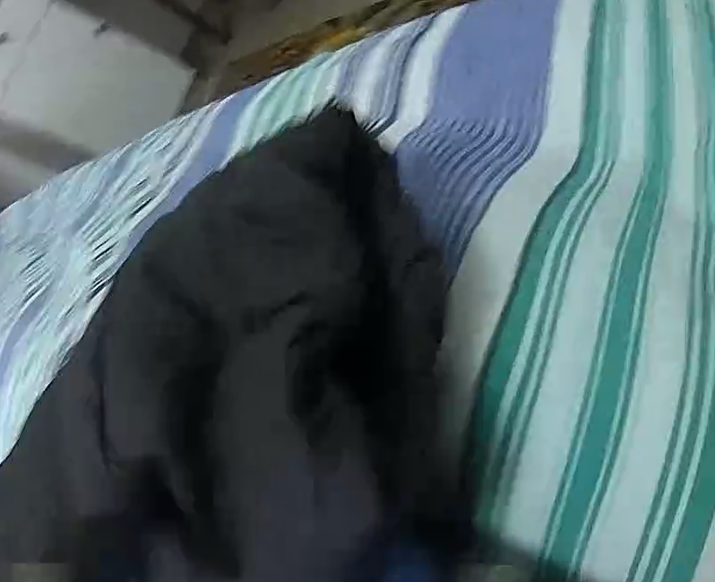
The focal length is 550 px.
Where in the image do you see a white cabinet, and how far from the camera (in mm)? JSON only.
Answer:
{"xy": [57, 16], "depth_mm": 1320}

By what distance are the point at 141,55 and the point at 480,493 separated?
1749 mm

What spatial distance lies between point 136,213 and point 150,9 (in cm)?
154.3

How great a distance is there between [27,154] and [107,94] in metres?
0.395

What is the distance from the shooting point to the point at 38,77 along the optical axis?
1.312 metres

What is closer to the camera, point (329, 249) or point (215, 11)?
point (329, 249)

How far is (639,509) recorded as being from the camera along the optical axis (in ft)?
0.293

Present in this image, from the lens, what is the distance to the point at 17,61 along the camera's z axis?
1.259m

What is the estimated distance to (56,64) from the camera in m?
1.343

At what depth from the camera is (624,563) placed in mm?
86

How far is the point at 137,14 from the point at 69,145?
49.2cm

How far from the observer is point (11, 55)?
4.079 ft

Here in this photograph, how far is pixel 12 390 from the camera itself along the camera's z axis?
0.428 meters

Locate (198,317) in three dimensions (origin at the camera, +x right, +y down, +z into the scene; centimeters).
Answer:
(-3.4, 0.6, 11.7)

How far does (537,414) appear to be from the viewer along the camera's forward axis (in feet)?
0.364

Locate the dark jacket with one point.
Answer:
[271, 384]

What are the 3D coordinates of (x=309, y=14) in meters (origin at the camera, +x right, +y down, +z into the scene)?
(-0.099, -0.722, 1.313)
